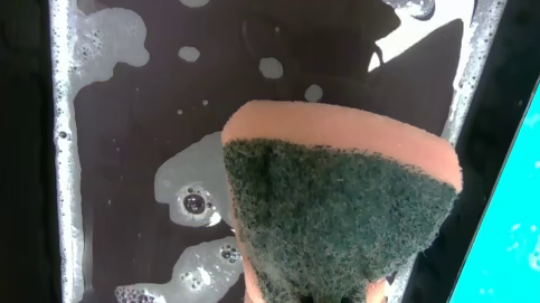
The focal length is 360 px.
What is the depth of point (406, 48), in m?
0.146
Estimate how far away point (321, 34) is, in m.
0.145
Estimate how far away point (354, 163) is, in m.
0.084
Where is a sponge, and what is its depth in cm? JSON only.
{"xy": [347, 179], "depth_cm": 8.4}
